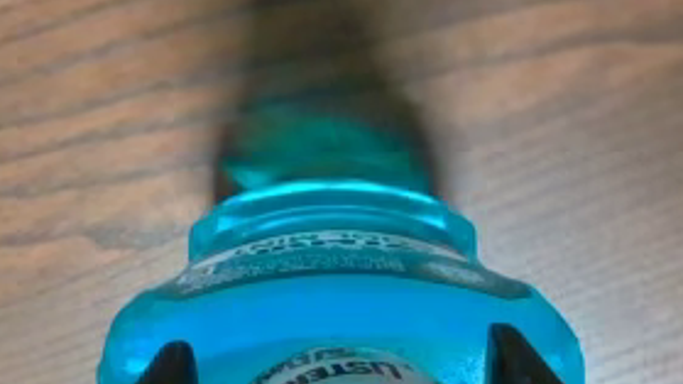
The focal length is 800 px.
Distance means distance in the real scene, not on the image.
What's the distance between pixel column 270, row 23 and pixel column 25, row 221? approx 99 millimetres
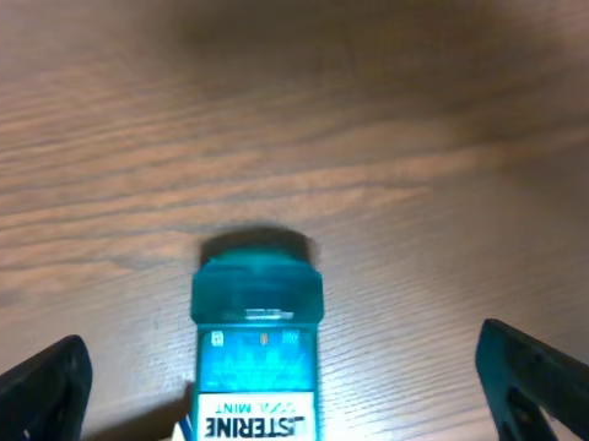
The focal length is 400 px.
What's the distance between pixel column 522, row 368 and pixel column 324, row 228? approx 185 millimetres
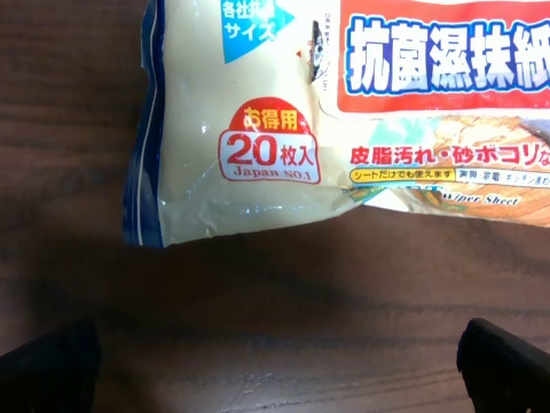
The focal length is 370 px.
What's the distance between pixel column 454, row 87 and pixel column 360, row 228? approx 64 millimetres
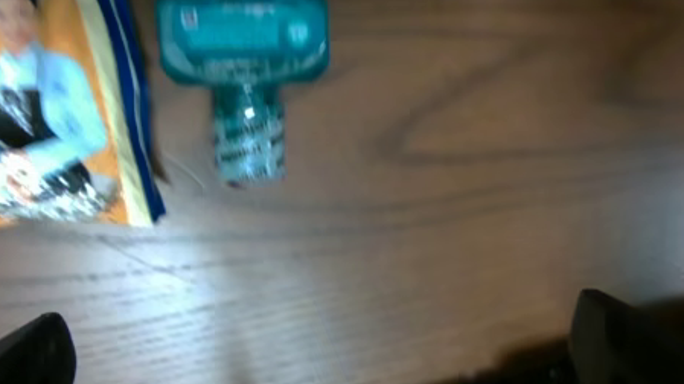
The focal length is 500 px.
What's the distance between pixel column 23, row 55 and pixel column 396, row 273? approx 209 millimetres
